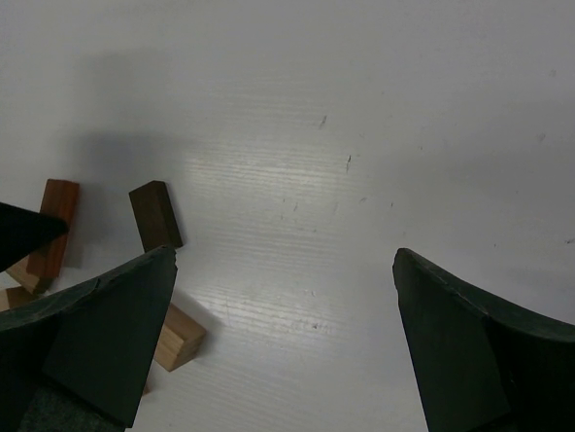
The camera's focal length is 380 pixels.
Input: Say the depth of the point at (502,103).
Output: approx. 23.7 centimetres
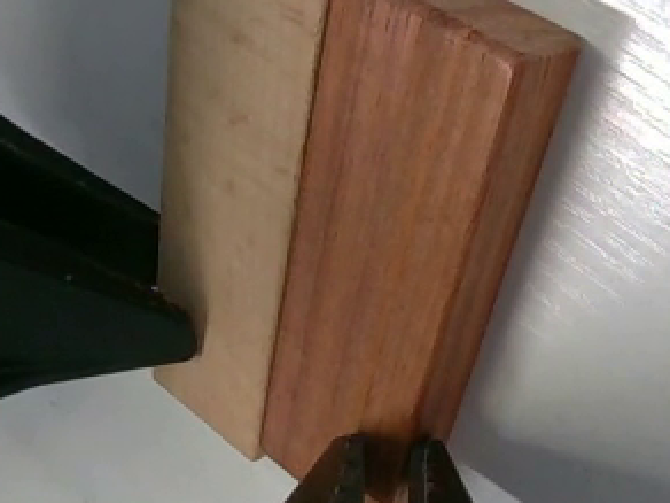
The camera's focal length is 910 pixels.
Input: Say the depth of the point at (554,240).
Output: approx. 12.3 centimetres
